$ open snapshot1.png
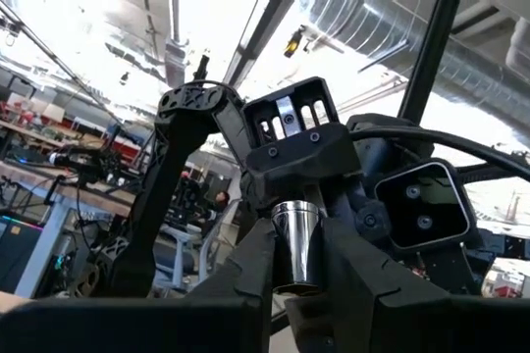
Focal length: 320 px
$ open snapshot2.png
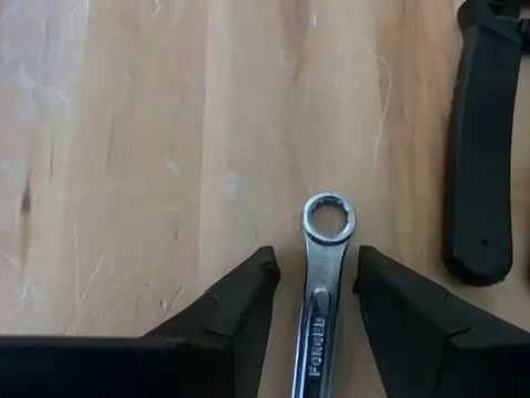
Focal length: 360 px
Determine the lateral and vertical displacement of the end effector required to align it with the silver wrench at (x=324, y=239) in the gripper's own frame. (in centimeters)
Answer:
right 0.0 cm; up 1.4 cm
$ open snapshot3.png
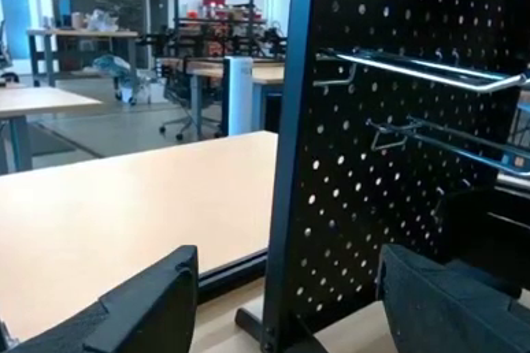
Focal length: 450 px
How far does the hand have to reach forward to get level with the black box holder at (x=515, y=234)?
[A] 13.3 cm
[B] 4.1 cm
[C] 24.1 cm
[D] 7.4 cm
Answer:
C
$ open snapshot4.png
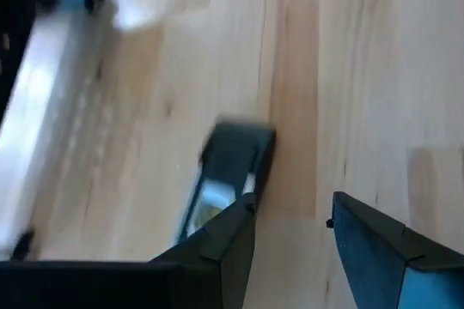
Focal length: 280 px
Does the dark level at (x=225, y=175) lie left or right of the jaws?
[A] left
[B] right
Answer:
A
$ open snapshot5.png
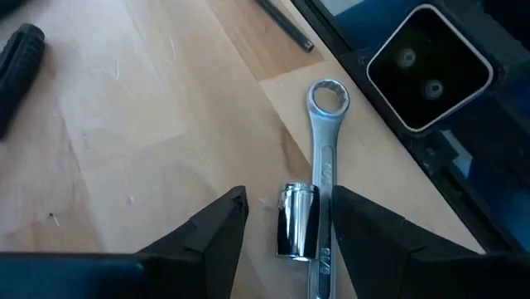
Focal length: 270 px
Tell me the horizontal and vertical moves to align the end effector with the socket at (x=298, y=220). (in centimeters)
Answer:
right 0.2 cm; down 0.2 cm
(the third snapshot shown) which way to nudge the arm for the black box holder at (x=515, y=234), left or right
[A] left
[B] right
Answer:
B
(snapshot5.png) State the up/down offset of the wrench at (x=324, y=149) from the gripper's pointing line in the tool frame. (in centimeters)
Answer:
up 1.3 cm
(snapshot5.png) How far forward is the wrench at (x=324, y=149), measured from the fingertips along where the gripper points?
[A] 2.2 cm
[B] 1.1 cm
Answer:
A
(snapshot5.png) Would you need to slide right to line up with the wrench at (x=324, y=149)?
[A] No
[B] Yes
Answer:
B
